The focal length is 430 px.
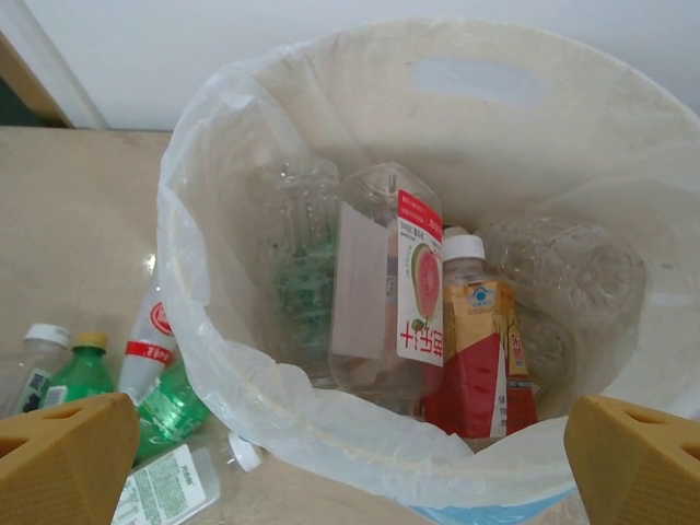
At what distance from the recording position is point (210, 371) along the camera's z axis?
0.530 ft

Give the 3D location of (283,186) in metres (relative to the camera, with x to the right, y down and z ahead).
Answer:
(-0.040, -0.047, 0.274)

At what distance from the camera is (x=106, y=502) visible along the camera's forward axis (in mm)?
85

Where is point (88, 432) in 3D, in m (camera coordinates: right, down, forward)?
(-0.048, 0.032, 0.079)

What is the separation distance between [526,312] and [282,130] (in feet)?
0.77

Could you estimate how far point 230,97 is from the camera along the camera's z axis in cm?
23.6

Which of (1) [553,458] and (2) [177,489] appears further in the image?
(2) [177,489]

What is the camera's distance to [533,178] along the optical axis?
326 millimetres

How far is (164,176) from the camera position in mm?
201

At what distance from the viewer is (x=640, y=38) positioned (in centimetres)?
47.1

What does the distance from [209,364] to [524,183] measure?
10.82 inches

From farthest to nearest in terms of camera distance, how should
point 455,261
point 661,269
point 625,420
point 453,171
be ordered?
point 453,171
point 455,261
point 661,269
point 625,420

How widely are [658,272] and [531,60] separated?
14.7 centimetres

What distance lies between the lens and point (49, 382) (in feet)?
1.36

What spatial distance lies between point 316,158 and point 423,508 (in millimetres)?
233

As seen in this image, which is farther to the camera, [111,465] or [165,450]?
[165,450]

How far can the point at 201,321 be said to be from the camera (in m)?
0.17

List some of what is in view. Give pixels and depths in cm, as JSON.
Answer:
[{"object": "watermelon-label bottle", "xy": [383, 284], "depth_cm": 24.2}]
